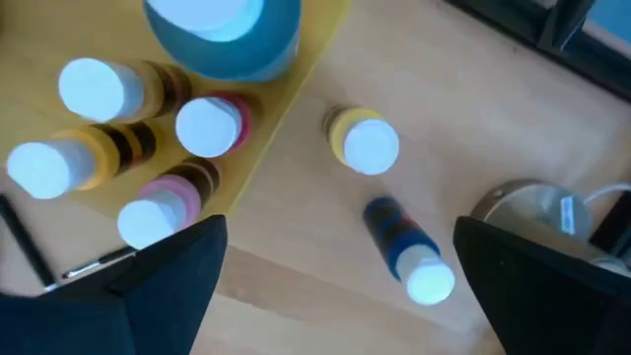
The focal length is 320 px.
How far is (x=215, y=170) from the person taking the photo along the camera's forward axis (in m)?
0.239

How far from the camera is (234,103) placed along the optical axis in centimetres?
16.4

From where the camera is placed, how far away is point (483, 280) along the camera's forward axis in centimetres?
9.1

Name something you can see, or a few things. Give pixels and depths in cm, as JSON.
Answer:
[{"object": "yellow small bottle", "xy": [364, 141], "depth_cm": 15.3}, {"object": "grey tall bottle", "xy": [535, 219], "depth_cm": 25.9}]

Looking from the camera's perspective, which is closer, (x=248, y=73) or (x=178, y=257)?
(x=178, y=257)

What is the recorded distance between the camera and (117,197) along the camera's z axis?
25.3 cm

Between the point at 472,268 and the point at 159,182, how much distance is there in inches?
6.22

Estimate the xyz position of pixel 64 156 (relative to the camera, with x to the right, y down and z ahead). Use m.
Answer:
(-0.115, -0.009, 0.146)

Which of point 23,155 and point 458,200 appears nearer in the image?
point 23,155

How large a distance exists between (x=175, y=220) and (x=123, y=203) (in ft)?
0.417

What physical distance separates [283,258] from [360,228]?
71 mm

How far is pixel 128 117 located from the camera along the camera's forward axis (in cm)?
15.5

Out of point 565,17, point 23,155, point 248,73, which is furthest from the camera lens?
point 565,17

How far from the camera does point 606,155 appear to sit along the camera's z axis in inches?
10.55

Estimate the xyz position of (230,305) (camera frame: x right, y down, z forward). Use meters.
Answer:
(-0.075, 0.116, 0.286)

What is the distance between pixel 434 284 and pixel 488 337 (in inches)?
7.87

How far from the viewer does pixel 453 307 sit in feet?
0.987

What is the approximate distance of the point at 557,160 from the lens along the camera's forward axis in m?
0.267
